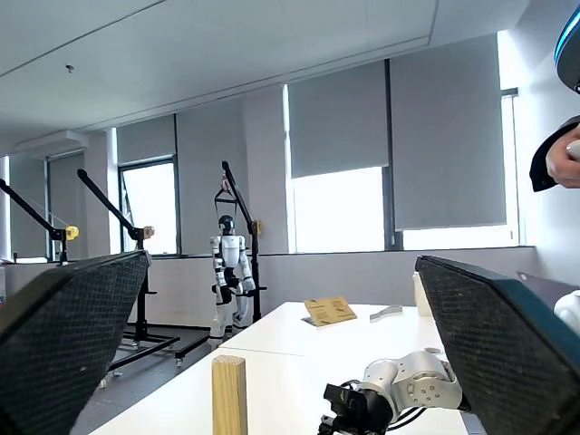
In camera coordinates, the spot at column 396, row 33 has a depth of 198.4 cm.
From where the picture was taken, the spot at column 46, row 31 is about 180.7 cm away.
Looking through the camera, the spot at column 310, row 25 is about 189.8 cm away.
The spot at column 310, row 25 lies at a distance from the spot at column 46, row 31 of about 178.4 cm.
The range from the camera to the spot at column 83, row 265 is 6.4 cm.
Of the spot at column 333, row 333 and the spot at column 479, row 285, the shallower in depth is the spot at column 479, row 285.
